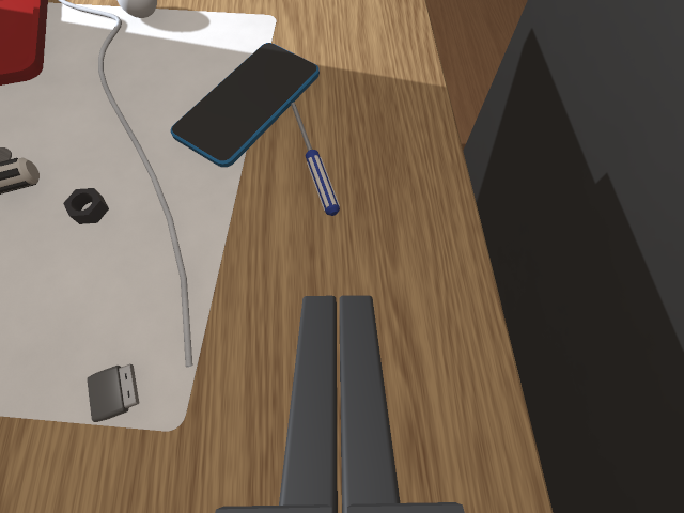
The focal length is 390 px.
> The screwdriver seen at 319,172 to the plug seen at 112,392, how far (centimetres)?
Straight line: 22.1 cm.
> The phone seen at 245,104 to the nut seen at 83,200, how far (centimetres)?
Straight line: 16.3 cm.
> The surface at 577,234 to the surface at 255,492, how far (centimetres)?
Straight line: 47.0 cm.
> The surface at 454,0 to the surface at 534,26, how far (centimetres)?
Straight line: 115.1 cm.
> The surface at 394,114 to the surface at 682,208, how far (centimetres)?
Straight line: 27.1 cm.
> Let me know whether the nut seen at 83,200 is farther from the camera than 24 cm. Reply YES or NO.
YES.
